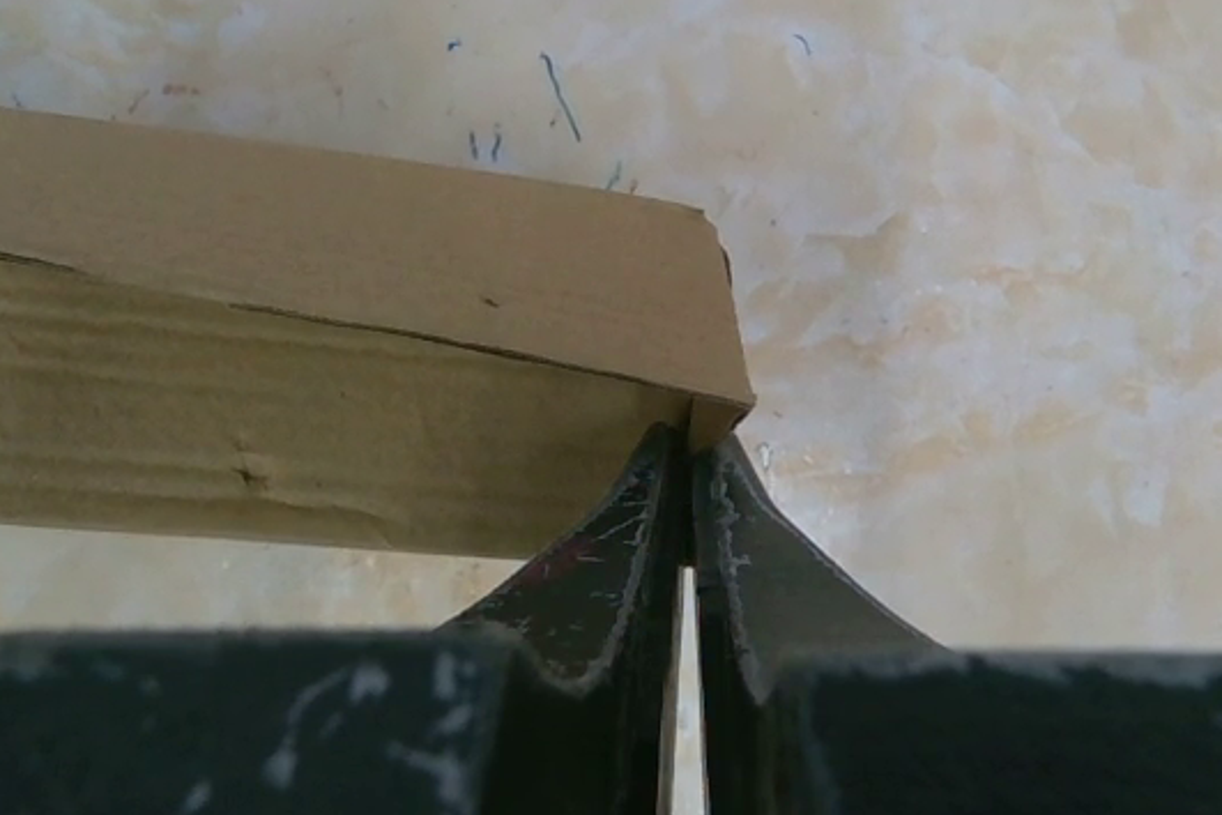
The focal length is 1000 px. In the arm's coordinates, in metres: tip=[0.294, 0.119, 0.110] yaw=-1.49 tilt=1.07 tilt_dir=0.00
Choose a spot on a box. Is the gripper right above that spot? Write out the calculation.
Box: pixel (102, 323)
Going straight down, the gripper lands at: (634, 464)
Offset right in the image: about -0.079 m
Offset up in the image: about 0.013 m
Image right, in the arm's axes = (cos(yaw), sin(yaw)) = (cos(-1.49), sin(-1.49)) = (0.081, -0.997)
Image up, in the arm's axes = (-sin(yaw), cos(yaw)) = (0.997, 0.081)
Move = offset right * image right + offset up * image up = -0.079 * (0.081, -0.997) + 0.013 * (0.997, 0.081) = (0.007, 0.080) m
Target = tip + move = (0.294, 0.119) + (0.007, 0.080) = (0.301, 0.199) m
Distance to move = sqrt(0.007^2 + 0.080^2) = 0.080 m
Lined up (within 0.02 m)? 0.080 >= 0.02, so no
